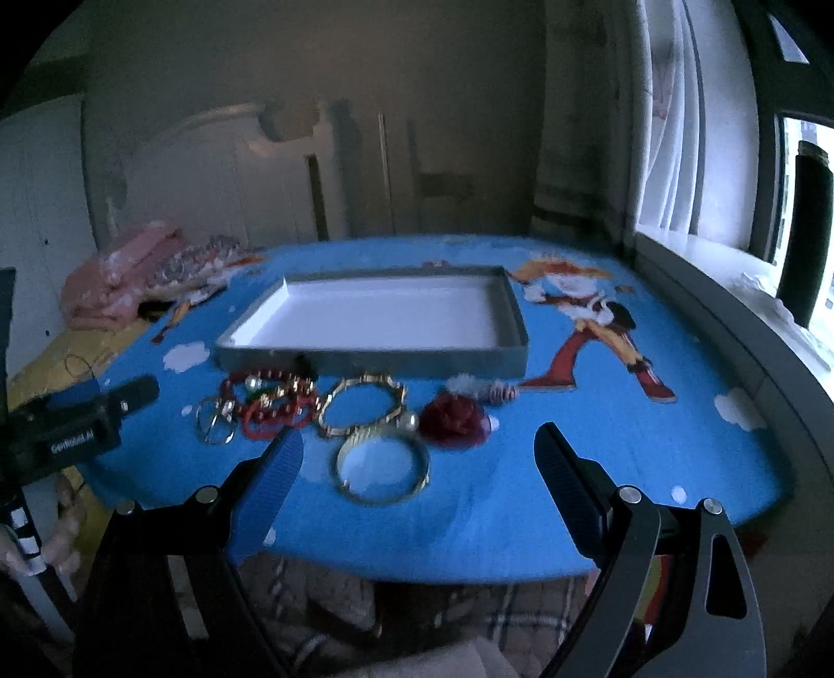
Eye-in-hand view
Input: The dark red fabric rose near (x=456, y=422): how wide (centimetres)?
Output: 4.8
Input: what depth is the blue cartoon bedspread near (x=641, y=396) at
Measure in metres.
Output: 0.224
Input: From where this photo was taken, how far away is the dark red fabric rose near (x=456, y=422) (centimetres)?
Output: 20.1
